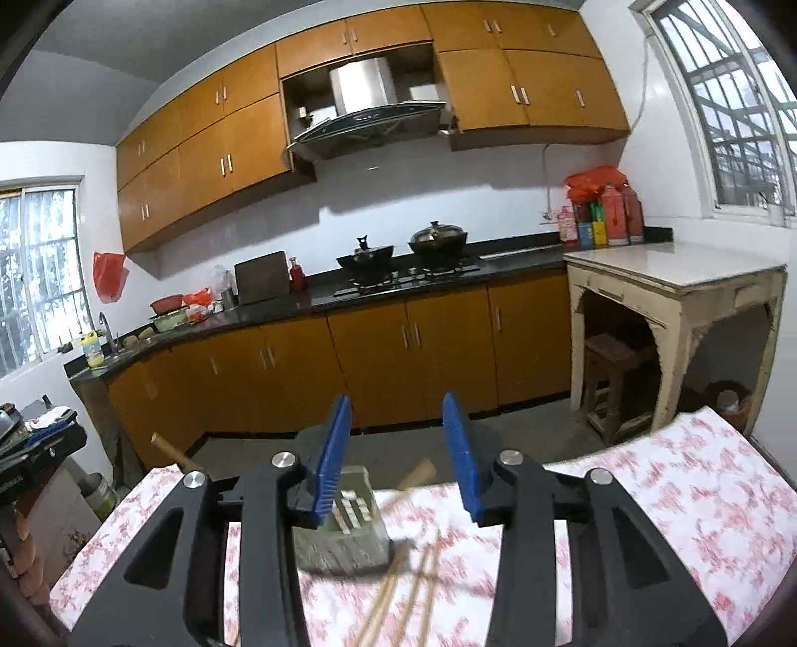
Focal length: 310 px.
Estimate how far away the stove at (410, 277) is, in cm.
161.9
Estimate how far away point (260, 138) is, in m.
1.377
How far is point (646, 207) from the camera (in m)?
1.315
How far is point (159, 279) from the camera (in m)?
2.061
